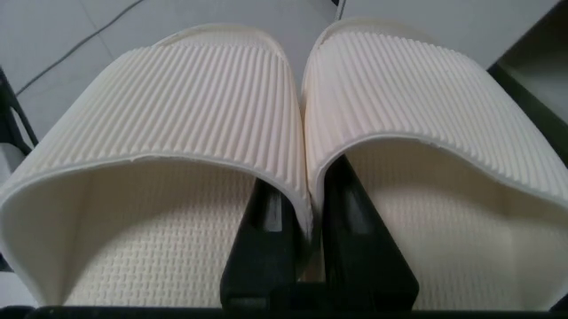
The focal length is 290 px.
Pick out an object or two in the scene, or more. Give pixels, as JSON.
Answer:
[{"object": "white ribbed slippers", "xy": [213, 105]}]

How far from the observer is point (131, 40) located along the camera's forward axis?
78.5cm
